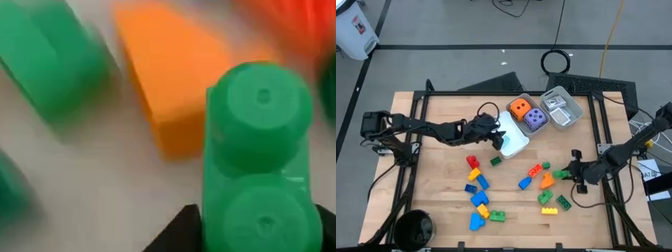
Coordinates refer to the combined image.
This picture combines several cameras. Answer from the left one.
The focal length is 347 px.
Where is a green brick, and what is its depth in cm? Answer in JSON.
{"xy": [260, 171], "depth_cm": 9.5}
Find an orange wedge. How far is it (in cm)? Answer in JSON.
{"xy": [176, 70], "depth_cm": 13.6}
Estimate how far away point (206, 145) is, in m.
0.101
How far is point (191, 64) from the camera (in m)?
0.137
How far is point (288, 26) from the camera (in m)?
0.163
